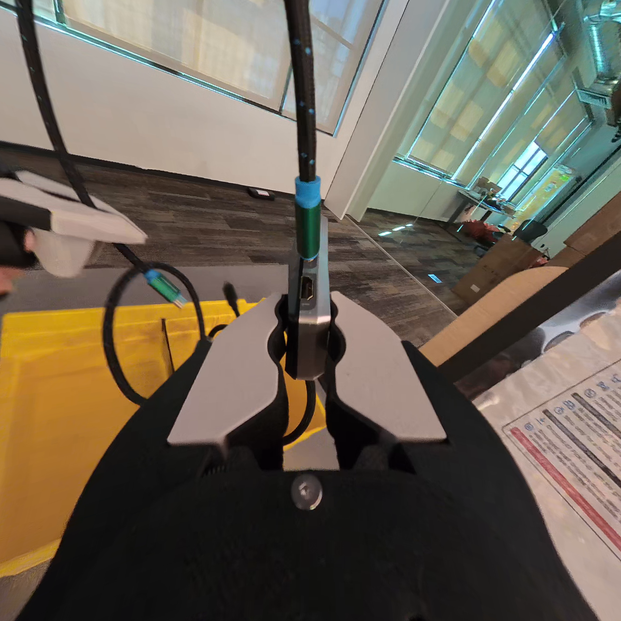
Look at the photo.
What's the camera's distance to the spot at pixel 76,125?
Options: 4.0m | 1.8m
1.8m
Guess how far the spot at pixel 385,36 is from the lens.
Options: 4.8m | 2.5m
2.5m
What's the range from the camera to the spot at pixel 515,63?
Options: 1.0m | 3.6m | 1.9m | 6.7m
3.6m
